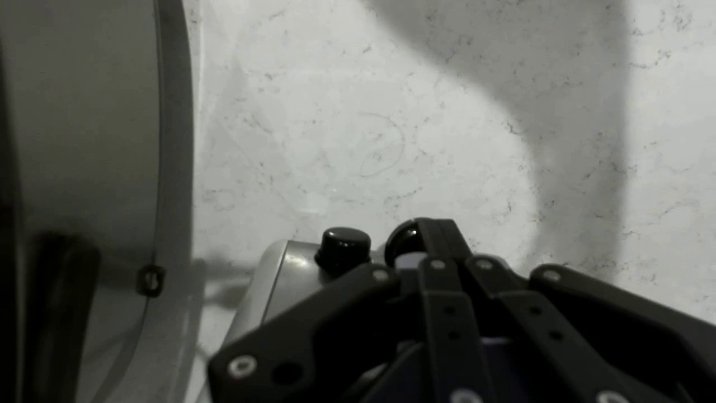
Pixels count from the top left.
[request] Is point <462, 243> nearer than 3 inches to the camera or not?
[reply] Nope.
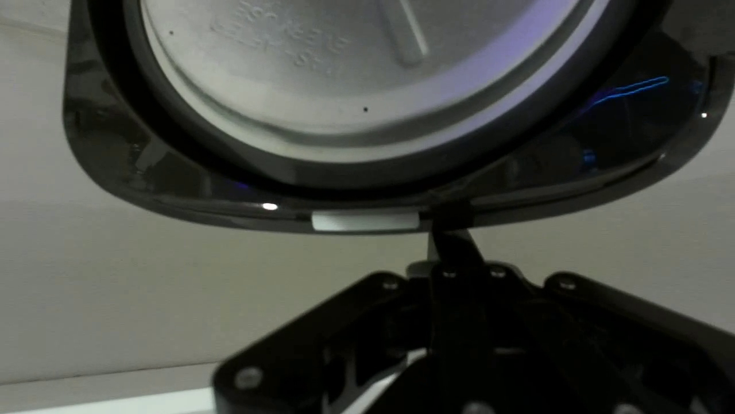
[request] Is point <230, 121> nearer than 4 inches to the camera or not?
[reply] Nope.
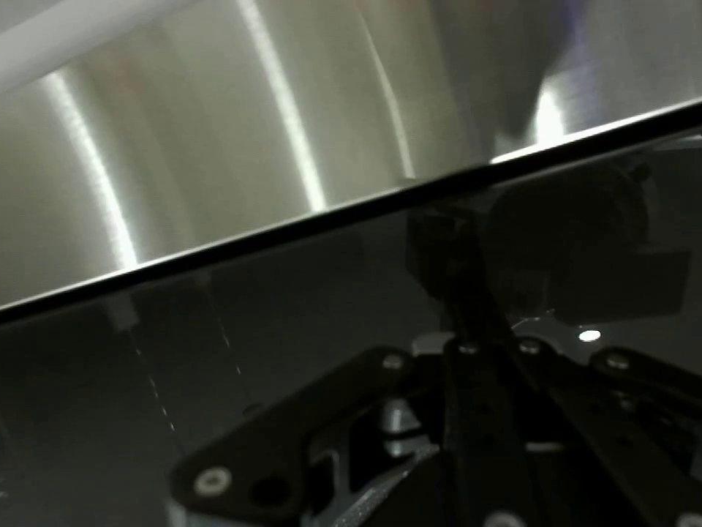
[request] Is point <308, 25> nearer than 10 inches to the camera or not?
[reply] Yep.
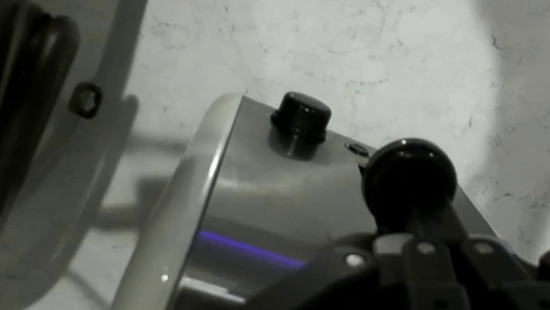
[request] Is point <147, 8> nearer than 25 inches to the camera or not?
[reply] Yep.
